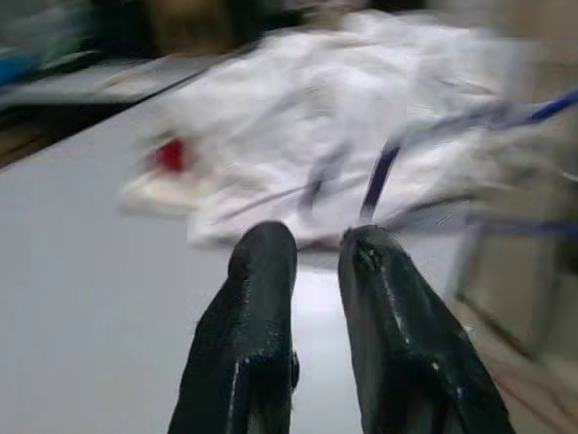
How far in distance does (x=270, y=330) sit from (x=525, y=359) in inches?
40.60

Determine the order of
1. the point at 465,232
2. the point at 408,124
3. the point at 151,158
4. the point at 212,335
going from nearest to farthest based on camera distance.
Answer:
1. the point at 212,335
2. the point at 465,232
3. the point at 408,124
4. the point at 151,158

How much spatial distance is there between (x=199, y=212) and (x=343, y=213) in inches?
5.88

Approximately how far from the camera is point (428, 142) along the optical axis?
396 millimetres

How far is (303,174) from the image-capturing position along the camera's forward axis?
37.9cm

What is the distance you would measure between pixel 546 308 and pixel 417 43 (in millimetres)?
686

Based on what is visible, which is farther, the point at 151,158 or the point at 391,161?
the point at 151,158

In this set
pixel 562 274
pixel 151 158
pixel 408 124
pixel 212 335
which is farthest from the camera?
pixel 562 274

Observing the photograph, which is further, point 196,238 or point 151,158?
point 151,158

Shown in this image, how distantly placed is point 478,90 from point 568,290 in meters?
0.61

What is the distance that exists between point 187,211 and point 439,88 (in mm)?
319

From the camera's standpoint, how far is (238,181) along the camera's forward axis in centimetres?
39.9

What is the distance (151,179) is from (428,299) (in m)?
0.46

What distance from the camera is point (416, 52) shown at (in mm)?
488

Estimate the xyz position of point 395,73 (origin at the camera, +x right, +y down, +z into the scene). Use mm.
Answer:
(121, -164, 452)

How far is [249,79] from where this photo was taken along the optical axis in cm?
45.0

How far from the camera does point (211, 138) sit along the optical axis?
0.44 metres

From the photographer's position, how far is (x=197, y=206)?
16.44 inches

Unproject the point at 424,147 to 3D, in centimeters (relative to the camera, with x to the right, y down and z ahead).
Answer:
(13.4, -6.9, 39.2)

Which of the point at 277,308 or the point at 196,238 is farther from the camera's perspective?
the point at 196,238

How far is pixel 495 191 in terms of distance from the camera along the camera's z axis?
0.36 meters

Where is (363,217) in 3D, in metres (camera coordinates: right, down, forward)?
(0.065, 0.001, 0.348)

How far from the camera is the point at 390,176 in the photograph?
37.3 cm
